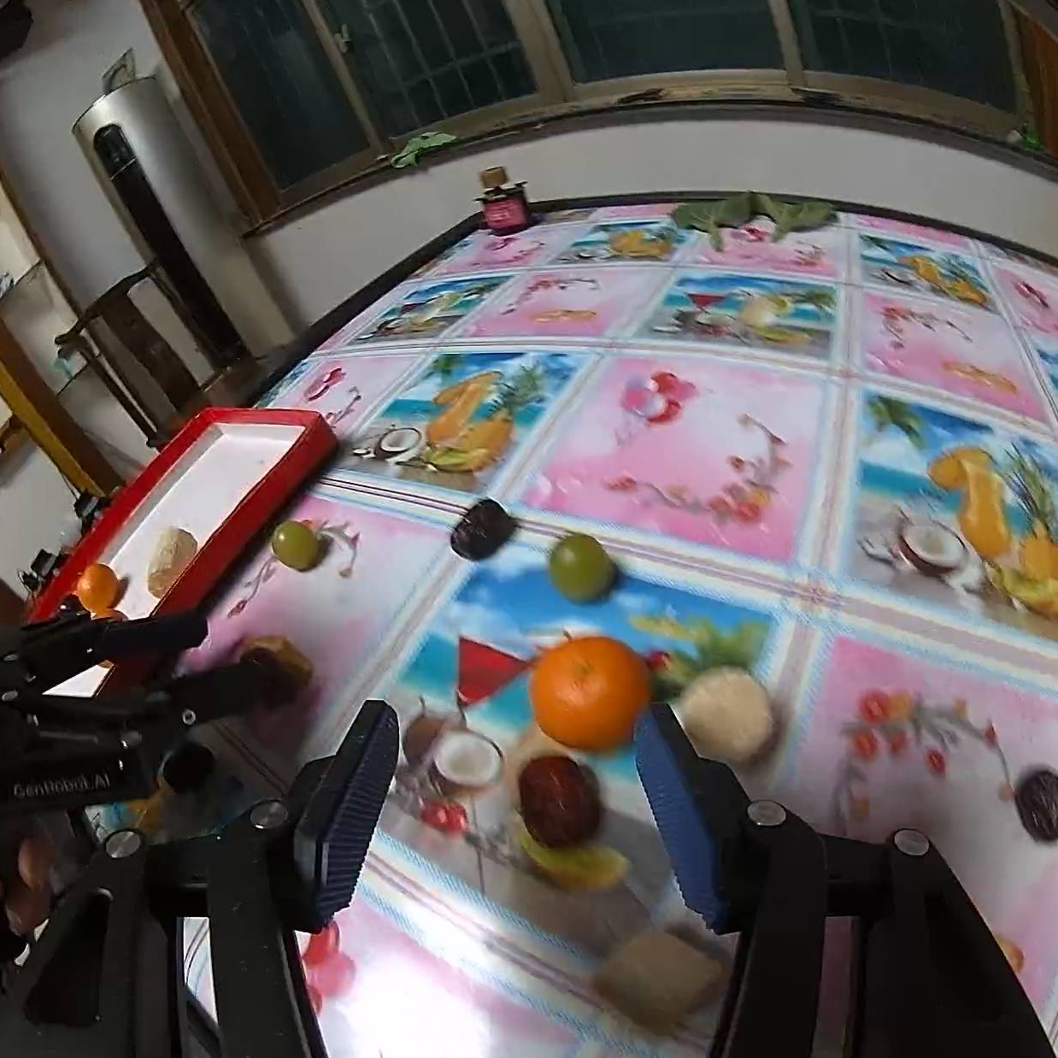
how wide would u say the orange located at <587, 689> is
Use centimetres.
3.6 cm
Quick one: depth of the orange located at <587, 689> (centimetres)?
14.7 cm
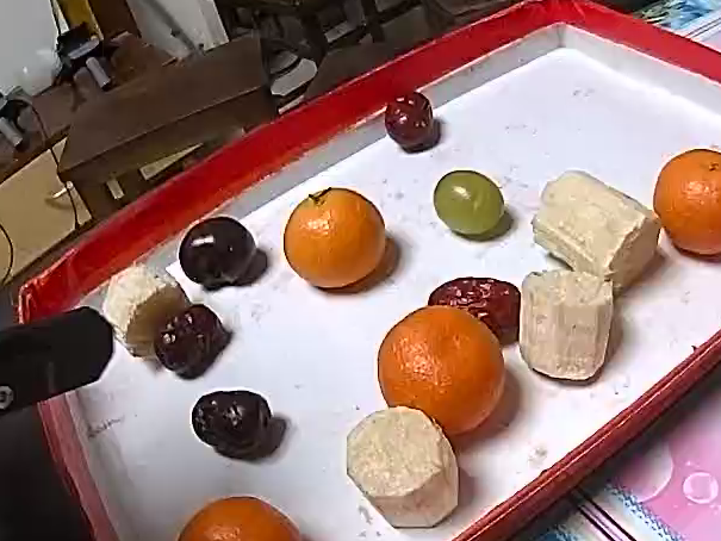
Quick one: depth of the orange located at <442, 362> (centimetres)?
19.6 cm
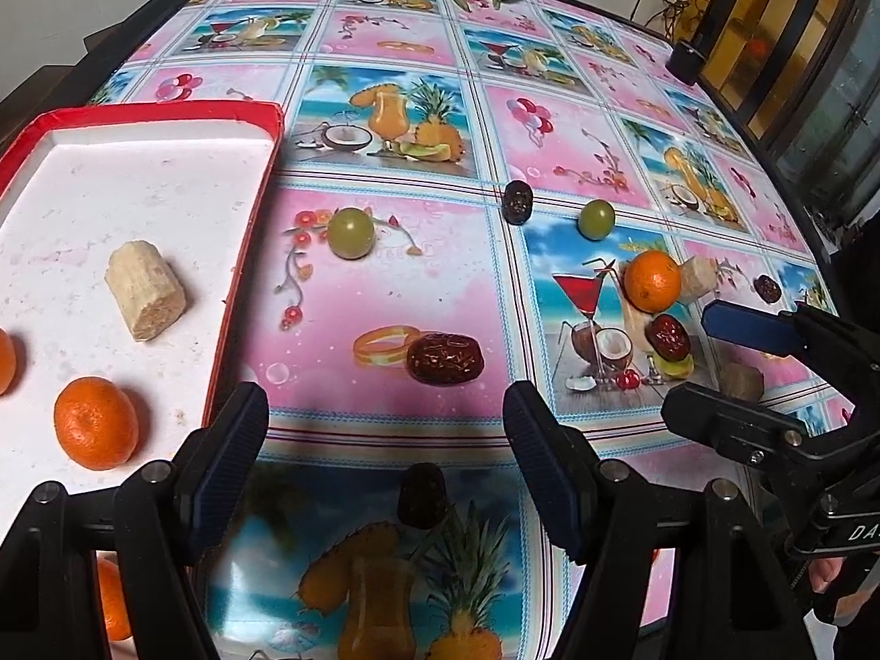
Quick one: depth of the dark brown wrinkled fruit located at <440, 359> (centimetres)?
16.6 cm
